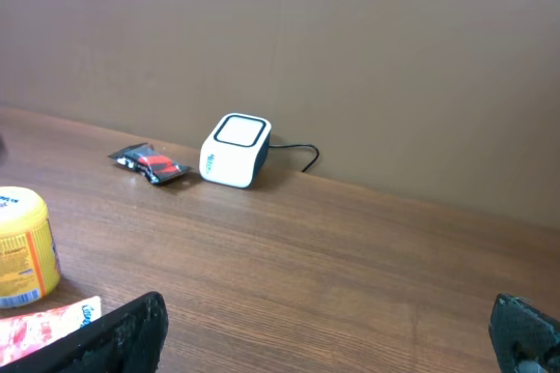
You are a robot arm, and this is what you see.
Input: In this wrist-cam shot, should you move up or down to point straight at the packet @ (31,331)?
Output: down
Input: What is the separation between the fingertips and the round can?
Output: 0.303 meters
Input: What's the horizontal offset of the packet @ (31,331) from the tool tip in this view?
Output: left: 0.210 meters
